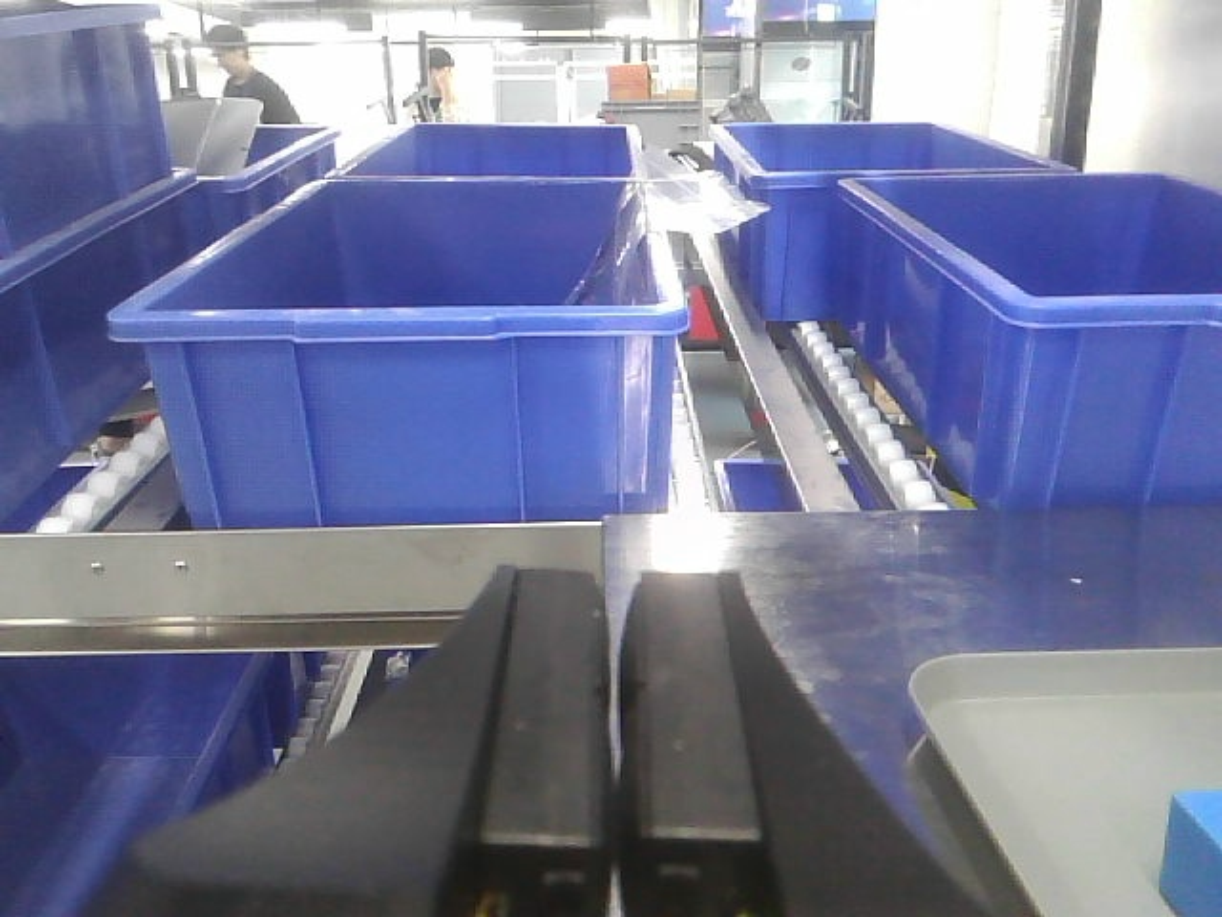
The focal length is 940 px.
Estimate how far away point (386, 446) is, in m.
0.596
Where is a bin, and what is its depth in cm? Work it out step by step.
Location: (396, 348)
Edges: (148, 356), (675, 344)
Size in the image = sqrt((675 - 148)**2 + (356 - 344)**2) = 527 px
Real size ~ 31.4 cm
Distance = focal length * real size / size in the image = 940 * 31.4 / 527 = 56.0 cm
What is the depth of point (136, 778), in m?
1.064
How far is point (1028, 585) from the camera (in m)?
0.497
